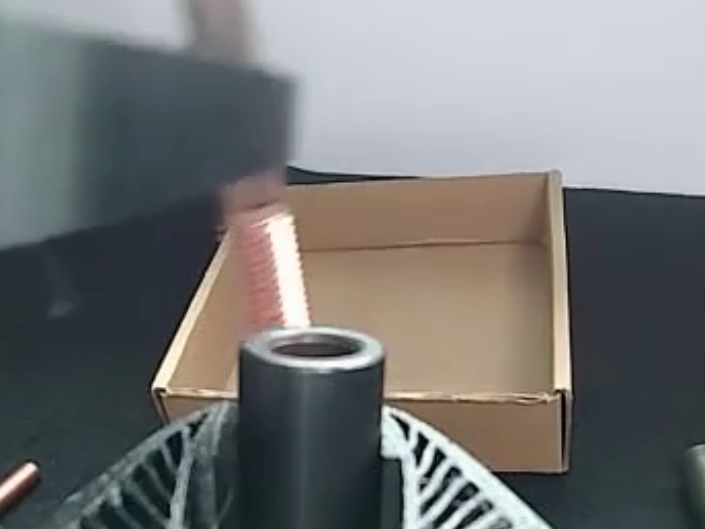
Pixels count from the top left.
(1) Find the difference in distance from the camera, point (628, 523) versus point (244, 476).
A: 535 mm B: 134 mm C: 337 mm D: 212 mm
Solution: D
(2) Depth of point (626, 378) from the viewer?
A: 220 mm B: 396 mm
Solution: B
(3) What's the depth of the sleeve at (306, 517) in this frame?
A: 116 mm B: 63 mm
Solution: A
